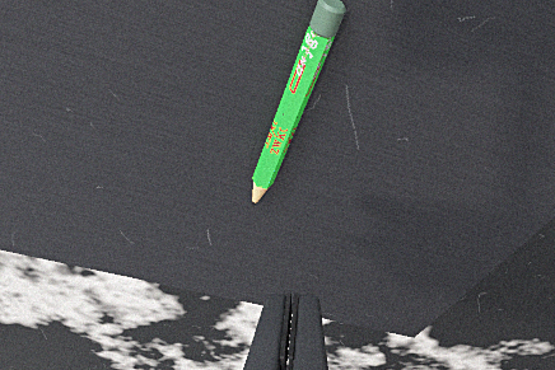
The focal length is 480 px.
the surface at (504,19) position wrt fingertips: 6.8 centimeters right, 6.5 centimeters up and 6.2 centimeters forward
the surface at (60,18) position wrt fingertips: 8.2 centimeters left, 6.4 centimeters up and 6.7 centimeters forward
the pencil depth estimate: 17.0 centimeters
Gripper-view vertical move to the pencil: up
